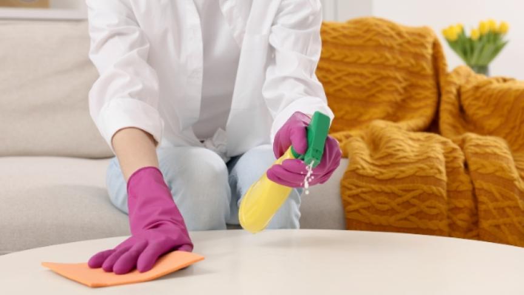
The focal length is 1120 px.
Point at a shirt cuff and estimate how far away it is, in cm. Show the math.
Pixel: (128, 118)
Endpoints: (97, 118), (163, 121)
Span in the image = sqrt((163 - 97)**2 + (121 - 118)**2) = 66 px
Real span ~ 12.3 cm
Distance from the camera = focal length * real span / span in the image = 1120 * 12.3 / 66 = 208.7 cm
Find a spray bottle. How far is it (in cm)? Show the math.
Pixel: (278, 193)
Endpoints: (243, 227), (328, 116)
Span in the image = sqrt((328 - 243)**2 + (227 - 116)**2) = 140 px
Real span ~ 23.7 cm
Distance from the camera = focal length * real span / span in the image = 1120 * 23.7 / 140 = 189.6 cm
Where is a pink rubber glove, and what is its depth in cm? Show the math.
Pixel: (146, 226)
Endpoints: (125, 272), (163, 178)
Span in the image = sqrt((163 - 125)**2 + (272 - 178)**2) = 101 px
Real span ~ 17.0 cm
Distance from the camera = focal length * real span / span in the image = 1120 * 17.0 / 101 = 188.5 cm
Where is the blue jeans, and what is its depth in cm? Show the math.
Pixel: (208, 185)
Endpoints: (107, 176), (299, 196)
Span in the image = sqrt((299 - 107)**2 + (196 - 176)**2) = 193 px
Real span ~ 39.3 cm
Distance from the camera = focal length * real span / span in the image = 1120 * 39.3 / 193 = 228.1 cm
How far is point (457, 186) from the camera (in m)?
2.73
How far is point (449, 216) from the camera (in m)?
2.72
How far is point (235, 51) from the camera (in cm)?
248.8
